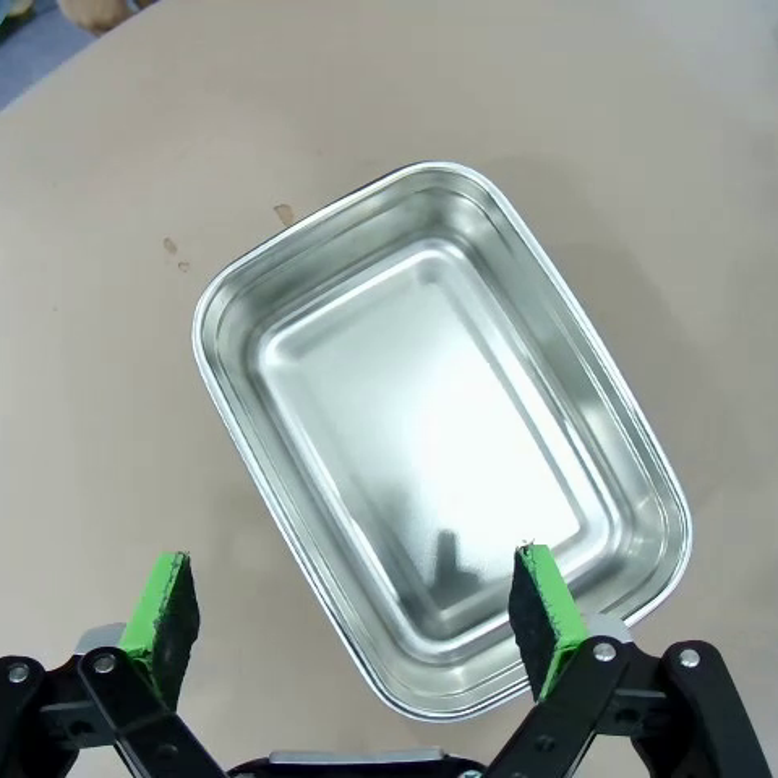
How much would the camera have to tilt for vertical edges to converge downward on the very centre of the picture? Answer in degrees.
8°
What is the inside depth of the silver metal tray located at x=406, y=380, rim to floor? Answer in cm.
5 centimeters
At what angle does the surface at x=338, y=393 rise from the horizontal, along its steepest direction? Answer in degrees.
0°
